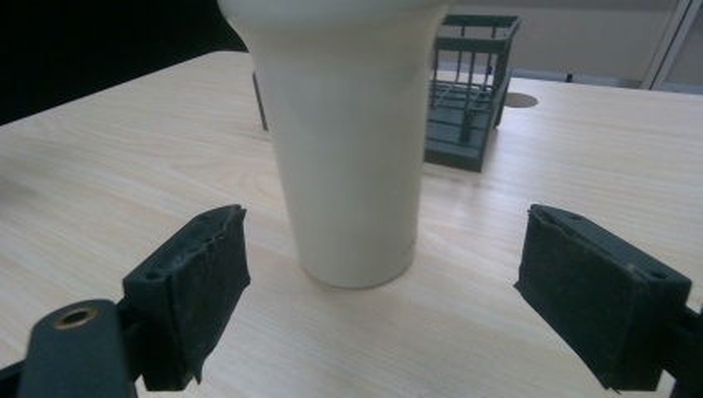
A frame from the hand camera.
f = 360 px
Q: Estimate the true distance between the tumbler at (352, 141) and the point at (612, 349). Answer in mm. Number only.
A: 110
Q: Estimate the true distance between the point at (289, 193) and the point at (382, 236). Answer in mm. Number only.
A: 53
Q: Estimate the true distance between the point at (688, 155) and the point at (43, 359). Answer in mm. Number only.
A: 428
